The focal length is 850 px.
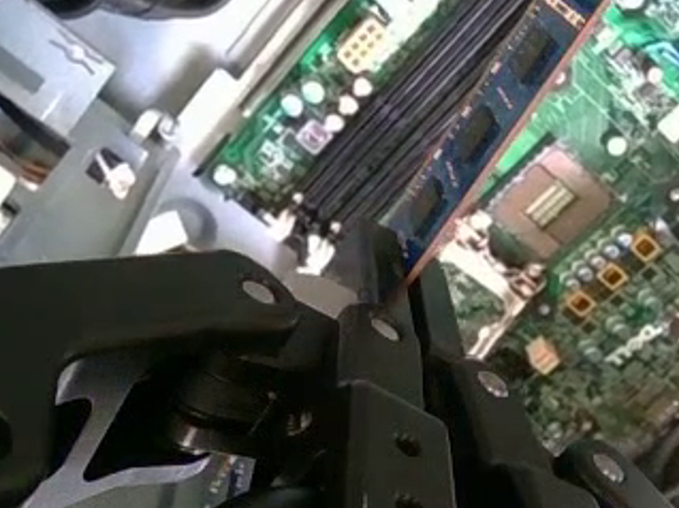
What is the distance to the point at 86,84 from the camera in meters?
0.29

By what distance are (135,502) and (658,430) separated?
0.25 metres

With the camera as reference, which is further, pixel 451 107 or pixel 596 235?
pixel 596 235

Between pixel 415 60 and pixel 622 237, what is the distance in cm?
11.7

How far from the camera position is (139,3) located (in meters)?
0.32

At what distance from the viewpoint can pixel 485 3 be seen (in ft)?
1.03

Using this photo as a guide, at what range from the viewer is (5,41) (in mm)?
285

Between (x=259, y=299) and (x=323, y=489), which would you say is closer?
(x=323, y=489)

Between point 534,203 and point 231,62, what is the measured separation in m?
0.14

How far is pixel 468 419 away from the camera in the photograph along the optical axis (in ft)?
0.37

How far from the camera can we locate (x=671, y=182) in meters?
0.35

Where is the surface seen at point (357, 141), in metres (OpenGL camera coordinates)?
(0.007, 0.044, -0.339)

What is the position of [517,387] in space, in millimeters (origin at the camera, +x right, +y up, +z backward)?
(85, -64, -399)

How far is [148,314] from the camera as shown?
9.6 centimetres

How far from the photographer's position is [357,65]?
32.1cm

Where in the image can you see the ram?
(515, 92)

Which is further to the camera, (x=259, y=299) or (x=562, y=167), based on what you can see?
(x=562, y=167)

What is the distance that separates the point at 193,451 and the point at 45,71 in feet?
0.70
